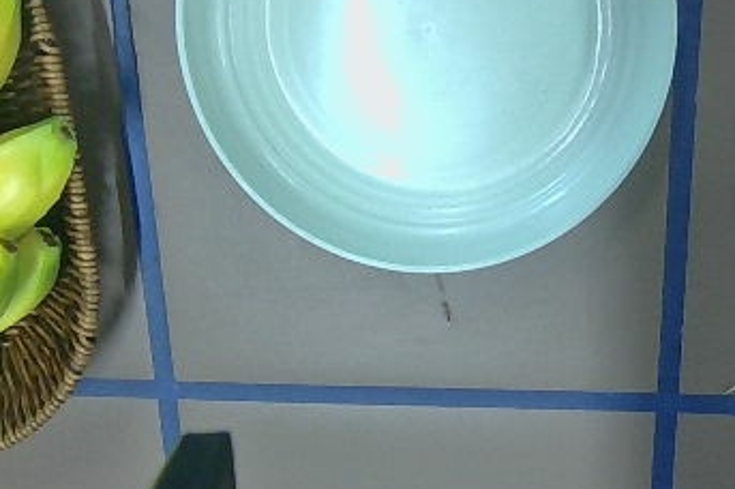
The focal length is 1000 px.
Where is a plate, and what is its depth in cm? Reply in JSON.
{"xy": [425, 1], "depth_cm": 41.0}
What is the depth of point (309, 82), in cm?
42.3
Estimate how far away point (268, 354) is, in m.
0.47
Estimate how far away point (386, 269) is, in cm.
45.6
